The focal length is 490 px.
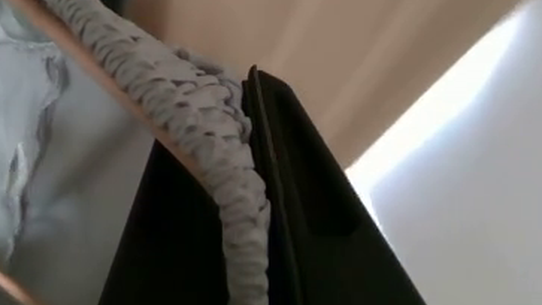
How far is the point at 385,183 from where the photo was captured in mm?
1158

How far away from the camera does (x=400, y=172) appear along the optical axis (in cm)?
112.2

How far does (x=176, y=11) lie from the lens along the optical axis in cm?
61.5

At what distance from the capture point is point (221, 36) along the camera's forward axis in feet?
2.383

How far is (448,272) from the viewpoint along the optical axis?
1.055m

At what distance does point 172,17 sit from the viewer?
62.6cm
